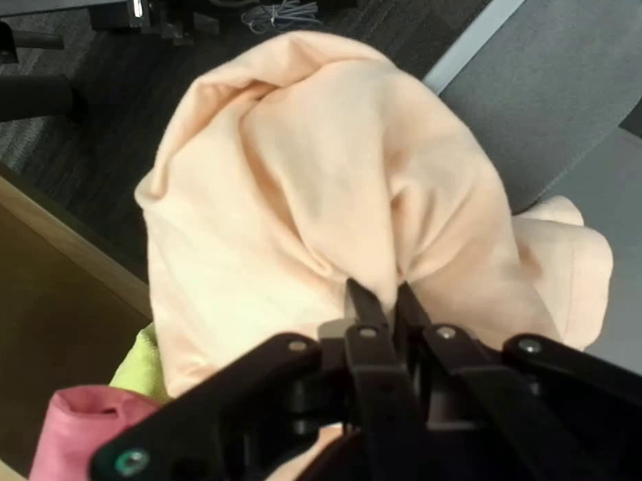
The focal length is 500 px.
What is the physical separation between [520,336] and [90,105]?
1.372 meters

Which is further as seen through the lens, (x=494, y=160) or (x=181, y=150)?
(x=494, y=160)

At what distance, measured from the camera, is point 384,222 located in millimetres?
154

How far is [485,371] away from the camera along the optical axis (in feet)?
0.345

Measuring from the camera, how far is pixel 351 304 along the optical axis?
15.1 centimetres

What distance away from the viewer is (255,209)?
0.532ft

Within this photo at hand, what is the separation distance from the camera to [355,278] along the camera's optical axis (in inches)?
6.16

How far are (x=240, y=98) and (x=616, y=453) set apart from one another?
0.480 ft

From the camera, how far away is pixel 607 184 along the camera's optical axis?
0.698 metres

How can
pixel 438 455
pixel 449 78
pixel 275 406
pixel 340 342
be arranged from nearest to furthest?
pixel 438 455 → pixel 275 406 → pixel 340 342 → pixel 449 78

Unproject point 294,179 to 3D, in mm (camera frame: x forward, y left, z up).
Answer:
(162, 9, 20)

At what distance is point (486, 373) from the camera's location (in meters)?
0.105

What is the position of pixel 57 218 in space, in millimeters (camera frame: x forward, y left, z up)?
(591, 320, 27)

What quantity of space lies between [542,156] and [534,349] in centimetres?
11.8

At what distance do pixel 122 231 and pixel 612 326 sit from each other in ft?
3.853

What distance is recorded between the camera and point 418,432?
0.086m

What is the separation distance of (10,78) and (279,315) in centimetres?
110.0

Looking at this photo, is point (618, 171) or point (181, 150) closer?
point (181, 150)

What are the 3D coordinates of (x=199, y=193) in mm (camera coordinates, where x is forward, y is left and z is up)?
(166, 41, 16)

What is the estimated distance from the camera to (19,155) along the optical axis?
4.372 feet

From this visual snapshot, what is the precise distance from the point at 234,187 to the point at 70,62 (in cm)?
131.8

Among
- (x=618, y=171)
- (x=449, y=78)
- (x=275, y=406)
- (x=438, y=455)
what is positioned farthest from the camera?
(x=618, y=171)
